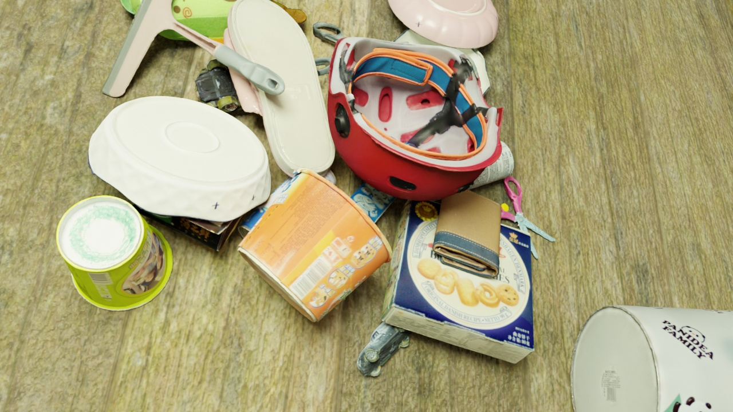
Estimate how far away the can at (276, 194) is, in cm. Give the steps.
Edges: (237, 228), (332, 172)
Real size ~ 14.2 cm
Size in pixels = sqrt((332 - 237)**2 + (228 - 172)**2) = 110 px
Focal length ~ 530 px
Depth = focal length * real size / size in pixels = 530 * 14.2 / 110 = 68.4 cm
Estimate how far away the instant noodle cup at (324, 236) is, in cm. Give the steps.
Edges: (272, 193), (362, 282)
Real size ~ 14.1 cm
Size in pixels = sqrt((362 - 272)**2 + (282 - 193)**2) = 127 px
Depth = focal length * real size / size in pixels = 530 * 14.1 / 127 = 58.8 cm
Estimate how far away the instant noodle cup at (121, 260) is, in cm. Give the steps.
Edges: (58, 250), (171, 250)
Real size ~ 12.3 cm
Size in pixels = 171 - 58 = 113 px
Depth = focal length * real size / size in pixels = 530 * 12.3 / 113 = 57.7 cm
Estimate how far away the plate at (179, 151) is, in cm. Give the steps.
Edges: (88, 145), (269, 168)
Real size ~ 21.3 cm
Size in pixels = sqrt((269 - 88)**2 + (168 - 145)**2) = 182 px
Depth = focal length * real size / size in pixels = 530 * 21.3 / 182 = 62.0 cm
